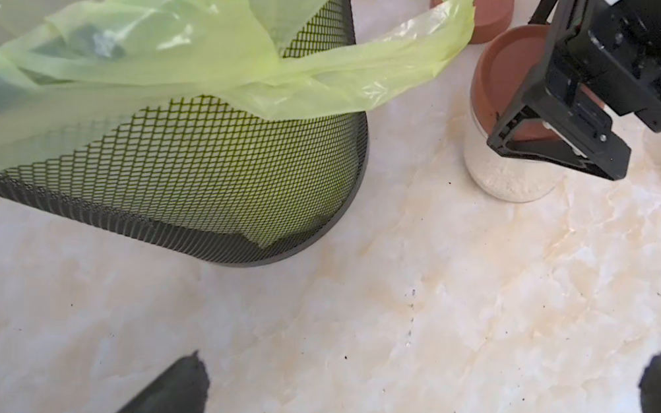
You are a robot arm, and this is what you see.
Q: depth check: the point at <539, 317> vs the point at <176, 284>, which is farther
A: The point at <176, 284>.
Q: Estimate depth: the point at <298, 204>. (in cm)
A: 30.5 centimetres.
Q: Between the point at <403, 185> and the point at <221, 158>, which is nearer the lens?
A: The point at <221, 158>.
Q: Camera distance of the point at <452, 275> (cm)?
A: 33.8 centimetres.
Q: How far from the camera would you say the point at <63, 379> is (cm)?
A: 38.0 centimetres.
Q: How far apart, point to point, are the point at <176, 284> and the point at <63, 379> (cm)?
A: 8.9 centimetres.
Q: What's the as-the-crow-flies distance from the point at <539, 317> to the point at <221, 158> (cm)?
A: 24.5 centimetres.
